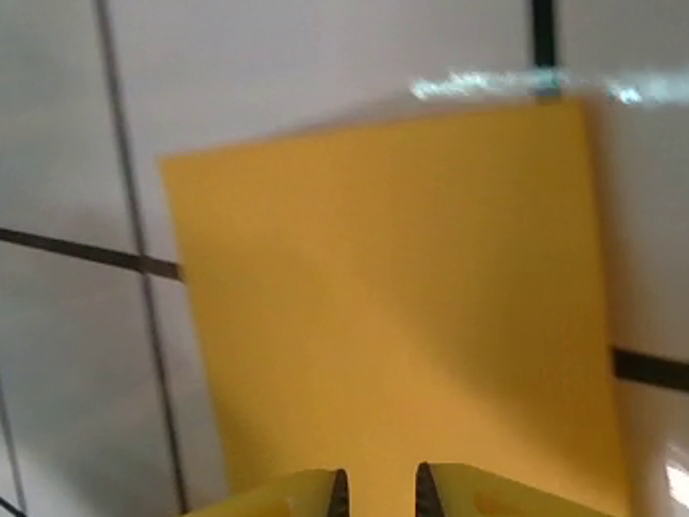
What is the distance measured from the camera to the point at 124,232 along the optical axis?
17.4cm

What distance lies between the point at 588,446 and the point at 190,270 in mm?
87

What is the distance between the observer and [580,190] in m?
0.095

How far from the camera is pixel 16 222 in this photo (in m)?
0.212

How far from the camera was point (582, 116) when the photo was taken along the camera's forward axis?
93 millimetres

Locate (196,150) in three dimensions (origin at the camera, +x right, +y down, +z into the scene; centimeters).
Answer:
(-2.8, -2.0, 14.8)

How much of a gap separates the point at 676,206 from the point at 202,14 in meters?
0.087

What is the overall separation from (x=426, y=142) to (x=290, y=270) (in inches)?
1.54

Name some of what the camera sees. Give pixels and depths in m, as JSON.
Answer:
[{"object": "paper", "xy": [398, 308], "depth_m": 0.122}]

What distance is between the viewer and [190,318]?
16.5cm

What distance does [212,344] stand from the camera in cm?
16.1

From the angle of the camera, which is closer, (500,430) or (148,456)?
(500,430)

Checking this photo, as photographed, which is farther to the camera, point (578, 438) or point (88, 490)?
point (88, 490)

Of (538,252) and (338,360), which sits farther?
(338,360)

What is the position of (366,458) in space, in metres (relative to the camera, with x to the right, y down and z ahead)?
(0.004, 0.034, 0.138)

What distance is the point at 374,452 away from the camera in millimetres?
135

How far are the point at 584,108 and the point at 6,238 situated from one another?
6.92 inches

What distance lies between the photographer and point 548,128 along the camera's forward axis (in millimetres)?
96
